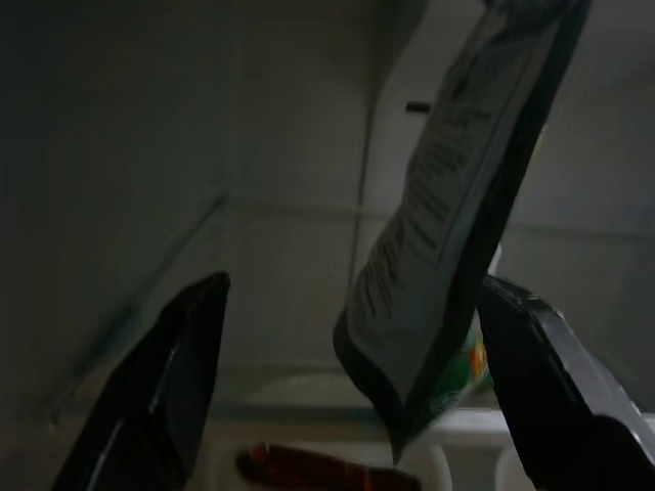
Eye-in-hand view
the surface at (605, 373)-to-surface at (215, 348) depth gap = 1.1 in
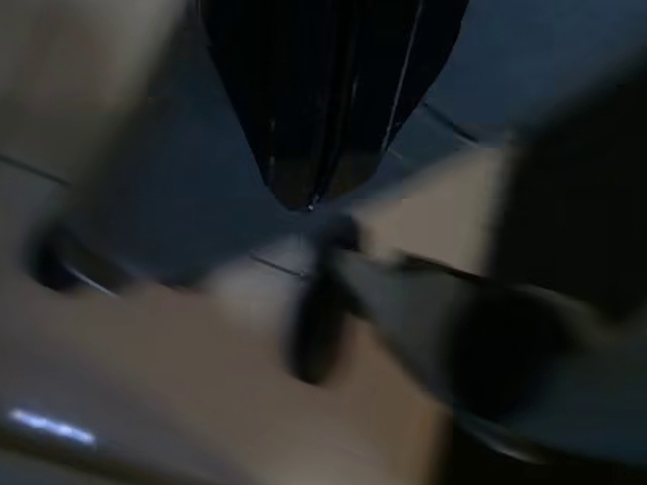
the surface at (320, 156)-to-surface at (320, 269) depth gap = 23.8 in
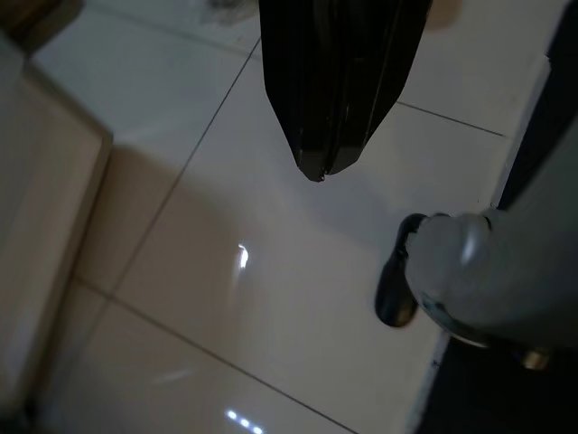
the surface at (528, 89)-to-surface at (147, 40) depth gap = 5.5 in
